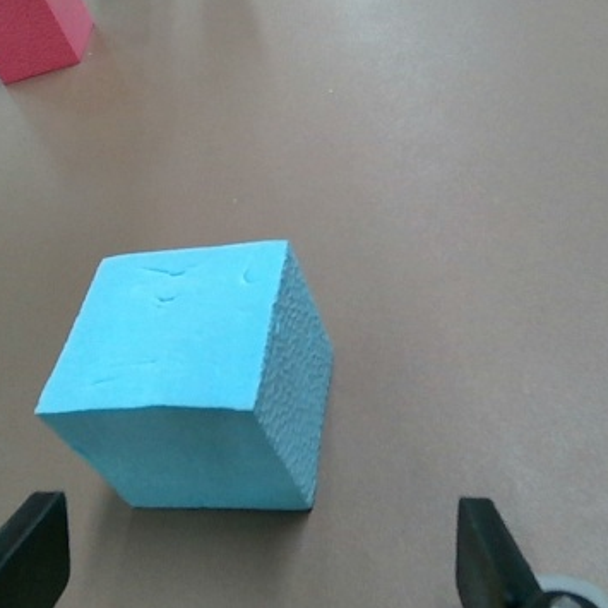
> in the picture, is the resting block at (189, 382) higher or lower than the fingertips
higher
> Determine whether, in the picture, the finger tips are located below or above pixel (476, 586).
above
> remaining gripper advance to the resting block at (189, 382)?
around 0.4 inches
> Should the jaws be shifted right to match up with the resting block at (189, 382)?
no
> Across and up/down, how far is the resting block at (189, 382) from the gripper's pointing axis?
left by 0.8 inches and up by 1.2 inches
